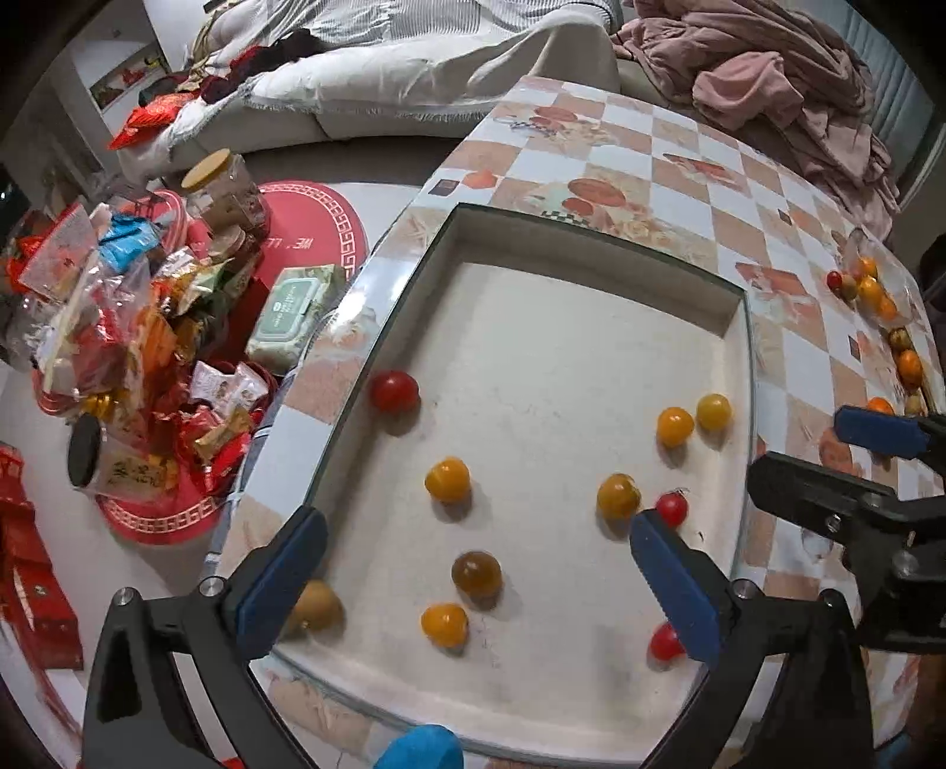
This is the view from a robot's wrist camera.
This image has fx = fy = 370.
In the camera view, which way is the red tomato at (395,393) from the shallow white tray at (547,343): left or right?
A) left B) right
=> A
To bring the small yellow tomato at (619,497) to the red tomato at (395,393), should the robot move it toward the left or the right side of the image?
A) right B) left
=> B
Does the red tomato at (395,393) measure less than 11 millimeters in width?
A) Yes B) No
=> B
Which direction on screen, down or up, brings the small yellow tomato at (619,497) to the shallow white tray at (547,343)?
A) up B) down
=> A
